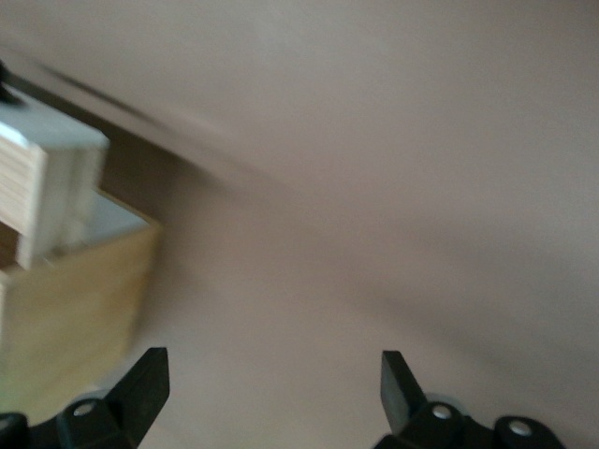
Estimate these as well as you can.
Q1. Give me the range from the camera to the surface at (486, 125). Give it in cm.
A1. Approximately 34.4 centimetres.

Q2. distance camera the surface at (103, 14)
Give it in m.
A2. 0.430 metres from the camera.

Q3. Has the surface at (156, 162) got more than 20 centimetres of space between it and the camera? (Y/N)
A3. Y

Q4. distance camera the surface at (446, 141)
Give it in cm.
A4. 35.8 centimetres.

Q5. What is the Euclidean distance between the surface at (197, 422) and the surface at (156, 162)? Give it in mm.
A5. About 402 millimetres apart.

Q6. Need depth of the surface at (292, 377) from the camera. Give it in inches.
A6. About 19.1 inches.

